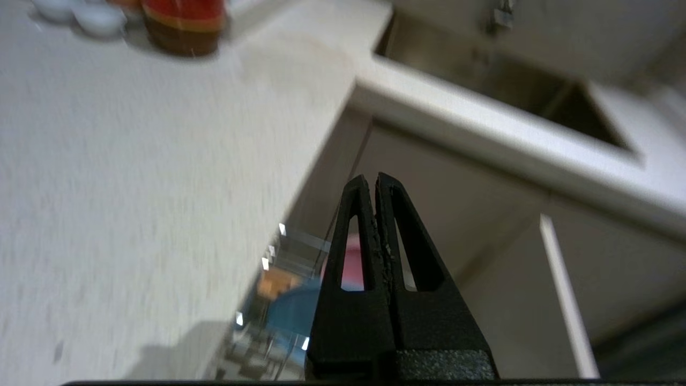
the spot at <447, 253> camera range: 670mm.
